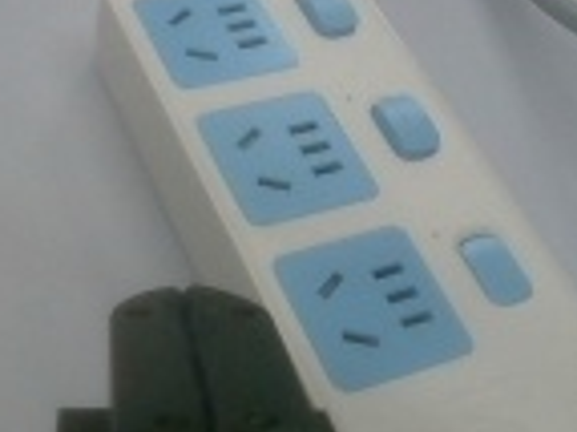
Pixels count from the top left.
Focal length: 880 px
Tell me how far into the scene the power strip at pixel (349, 199) sits, measured from the camera. Give it in millimetres. No need to be exact. Say it as you would aloud. Answer: two hundred nine millimetres
Estimate how far from the lens pixel (574, 361) is. Give it in millimetres. No need to be exact. Say it as you would aloud. Answer: one hundred ninety-nine millimetres
please estimate depth for pixel (453, 135)
Give it in millimetres. No need to be exact. Say it as you would aloud. Answer: two hundred thirty-one millimetres
Which is more close to camera, pixel (530, 111) or pixel (26, 147)? Answer: pixel (26, 147)
What's the depth to pixel (522, 155) in millimetres? No need to be exact. Say it as you would aloud. Answer: two hundred seventy-five millimetres
How far is pixel (248, 325) from where the picture was taken in millimetres? No need to be exact. Say it as you would aloud. Answer: one hundred eight millimetres
